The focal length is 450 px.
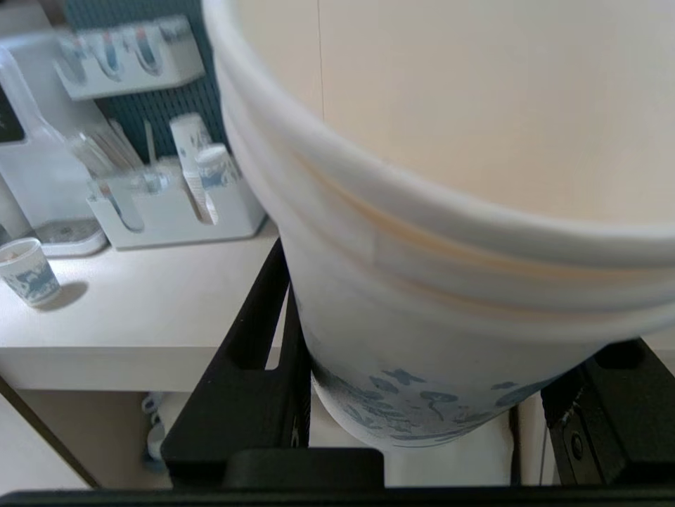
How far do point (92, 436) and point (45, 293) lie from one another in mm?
327

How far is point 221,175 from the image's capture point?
30.32 inches

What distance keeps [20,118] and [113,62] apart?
176mm

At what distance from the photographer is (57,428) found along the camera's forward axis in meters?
0.852

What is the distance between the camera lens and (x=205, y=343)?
0.611 m

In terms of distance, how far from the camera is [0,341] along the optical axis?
713 millimetres

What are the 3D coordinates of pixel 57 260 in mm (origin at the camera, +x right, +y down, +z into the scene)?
(-510, 12, 890)

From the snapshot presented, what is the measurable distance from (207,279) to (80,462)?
1.541 ft

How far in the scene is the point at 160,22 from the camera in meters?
0.726

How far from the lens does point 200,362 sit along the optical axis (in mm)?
630

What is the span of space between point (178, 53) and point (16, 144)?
12.27 inches

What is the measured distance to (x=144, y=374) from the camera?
674 millimetres

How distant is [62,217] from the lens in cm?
94.9

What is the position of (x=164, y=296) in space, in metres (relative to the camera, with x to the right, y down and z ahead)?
(-0.259, 0.065, 0.720)
